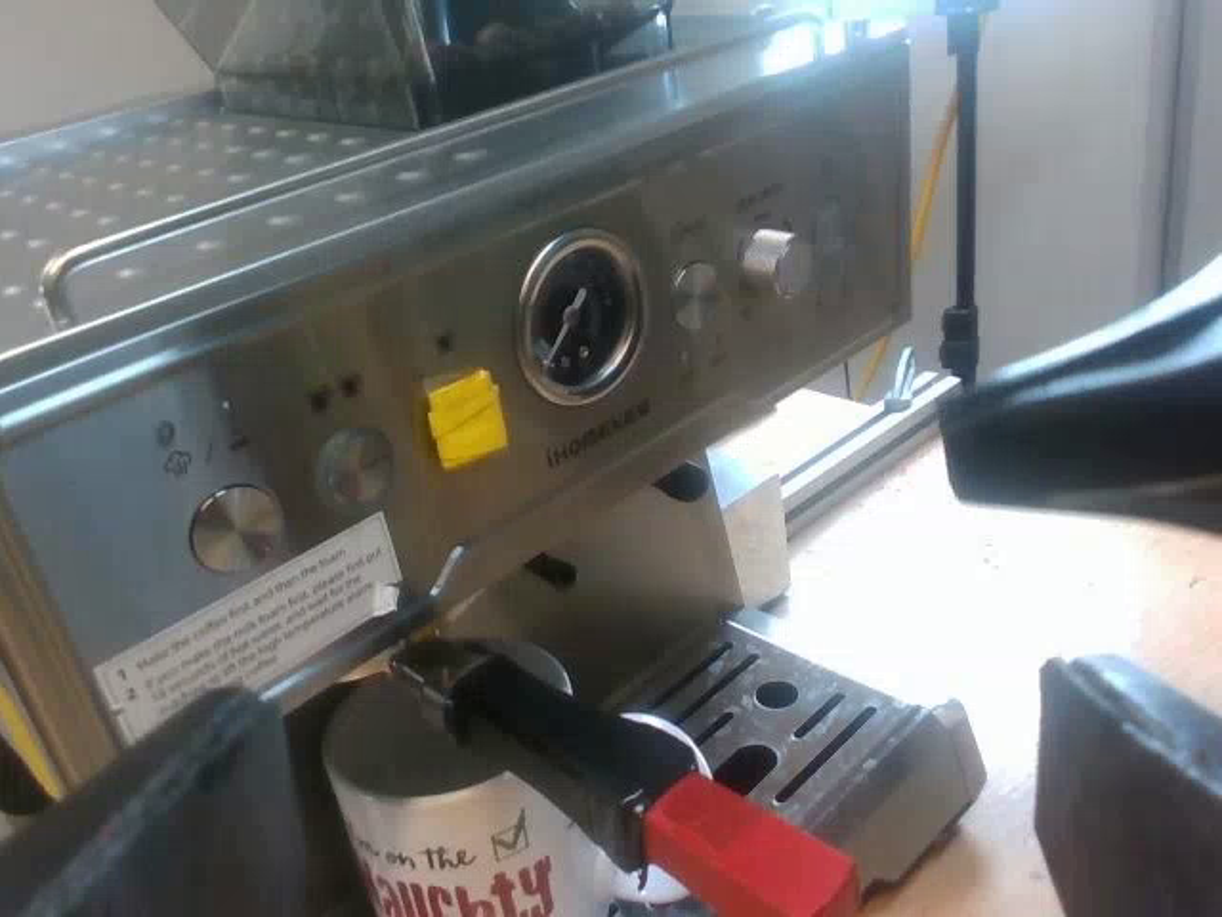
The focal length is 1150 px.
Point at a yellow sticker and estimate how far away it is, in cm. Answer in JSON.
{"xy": [468, 419], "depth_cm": 27.8}
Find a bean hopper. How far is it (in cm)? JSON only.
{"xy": [344, 58], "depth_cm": 34.5}
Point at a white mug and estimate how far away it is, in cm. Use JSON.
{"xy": [430, 822], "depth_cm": 34.5}
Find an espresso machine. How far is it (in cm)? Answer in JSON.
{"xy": [573, 230], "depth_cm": 29.0}
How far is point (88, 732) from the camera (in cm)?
23.1
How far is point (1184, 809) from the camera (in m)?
0.09
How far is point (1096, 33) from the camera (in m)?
1.72
